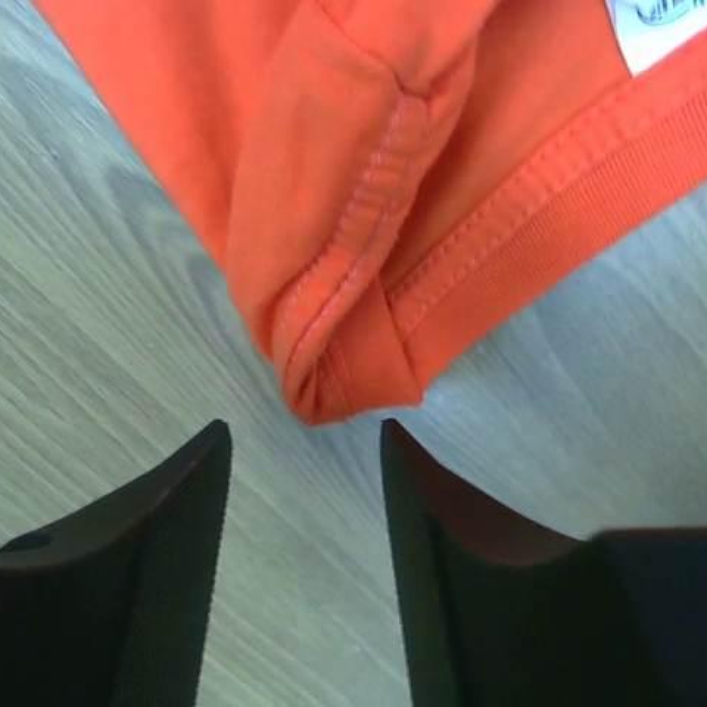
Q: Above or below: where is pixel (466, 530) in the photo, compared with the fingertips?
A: Below
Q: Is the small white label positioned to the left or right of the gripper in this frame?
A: Right
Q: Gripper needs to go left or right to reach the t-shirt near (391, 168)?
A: Right
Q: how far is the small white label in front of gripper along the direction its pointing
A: Around 1.7 inches
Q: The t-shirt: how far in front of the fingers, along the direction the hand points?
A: Around 0.8 inches
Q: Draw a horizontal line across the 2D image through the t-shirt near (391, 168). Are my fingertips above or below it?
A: Below
